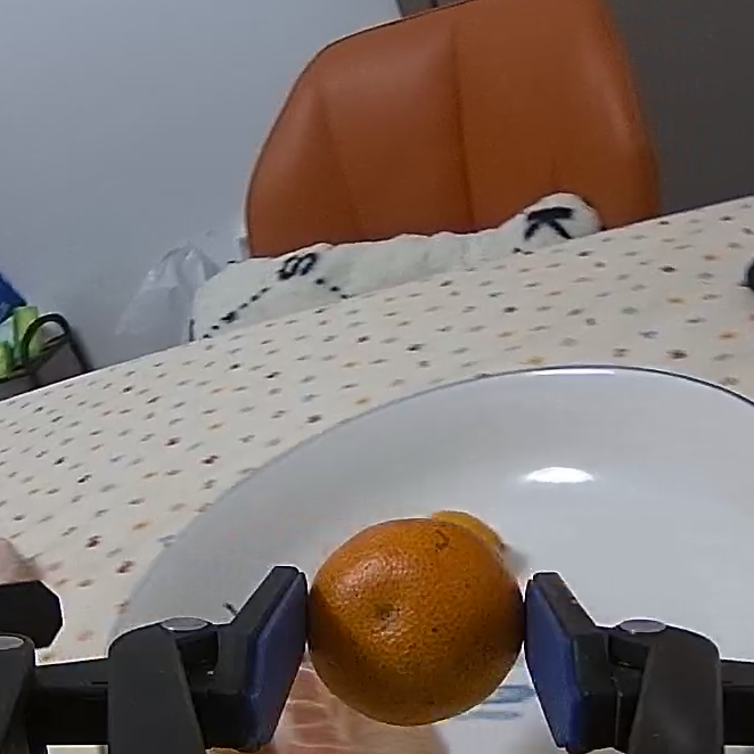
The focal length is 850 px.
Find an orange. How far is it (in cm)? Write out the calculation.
Position in the image: (417, 606)
Opposite edges: (415, 518), (415, 724)
Size in the image = 724 - 518 = 206 px
True size ~ 3.4 cm
Distance = focal length * true size / size in the image = 850 * 3.4 / 206 = 14.0 cm
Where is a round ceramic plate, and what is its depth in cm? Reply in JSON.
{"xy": [677, 503], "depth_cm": 24.7}
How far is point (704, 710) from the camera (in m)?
0.077
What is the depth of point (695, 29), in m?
1.536
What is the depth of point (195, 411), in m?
0.478
